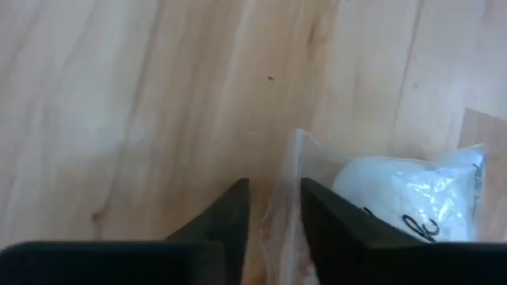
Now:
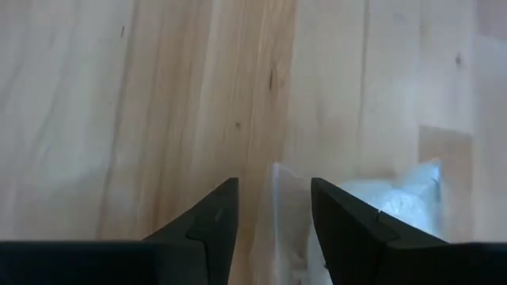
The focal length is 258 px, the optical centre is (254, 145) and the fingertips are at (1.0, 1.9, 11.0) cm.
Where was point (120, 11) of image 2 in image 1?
out of view
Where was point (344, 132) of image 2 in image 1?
[382, 103]
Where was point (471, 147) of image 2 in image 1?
out of view
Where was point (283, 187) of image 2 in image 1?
[306, 158]
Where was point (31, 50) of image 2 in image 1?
out of view
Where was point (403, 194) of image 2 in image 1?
[436, 177]
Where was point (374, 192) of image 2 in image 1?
[401, 171]
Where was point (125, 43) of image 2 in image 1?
out of view
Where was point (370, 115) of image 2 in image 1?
[412, 92]
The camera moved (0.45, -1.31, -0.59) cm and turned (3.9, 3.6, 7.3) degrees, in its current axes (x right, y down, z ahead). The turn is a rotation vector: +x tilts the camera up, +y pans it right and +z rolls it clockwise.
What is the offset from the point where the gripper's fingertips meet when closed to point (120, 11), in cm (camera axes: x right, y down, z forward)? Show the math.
In image 1: out of view, so can't triangulate
Depth ≈ 11.3 cm
Right of the camera = (x − centre x) × depth / focal length = (120 − 254) × 11.3 / 258 = -5.9 cm
Down from the camera = (y − centre y) × depth / focal length = (11 − 145) × 11.3 / 258 = -5.9 cm
From the fingertips = (right, down, depth) − fingertips = (-5.9, -5.9, 11.3) − (1.0, 1.9, 11.0) = (-6.9, -7.8, 0.3) cm
If I closed now, would that point be between the fingertips? no
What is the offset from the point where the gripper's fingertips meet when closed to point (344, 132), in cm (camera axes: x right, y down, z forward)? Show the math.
In image 1: (382, 103)
Lens distortion: small
Corrected for the turn = (382, 103) rotated by (-3.9, -3.6, -7.3) degrees = (356, 107)
Parallax in y = 107 − 132 = -25 px
Pixels from centre = 107 − 145 = -38 px
Depth = (focal length × move down − pixels from centre × move ahead) / parallax = (258 × (-1.31) − (-38) × (-0.59)) / (-25) = (-337.98 − 22.42) / (-25) = -360.4 / (-25) = 14.4 cm
Right of the camera = (x − centre x) × depth / focal length = (344 − 254) × 14.4 / 258 = 5.0 cm
Down from the camera = (y − centre y) × depth / focal length = (132 − 145) × 14.4 / 258 = -0.7 cm
From the fingertips = (right, down, depth) − fingertips = (5.0, -0.7, 14.4) − (1.0, 1.9, 11.0) = (4.0, -2.6, 3.4) cm
If I closed now, would that point be between the fingertips? no
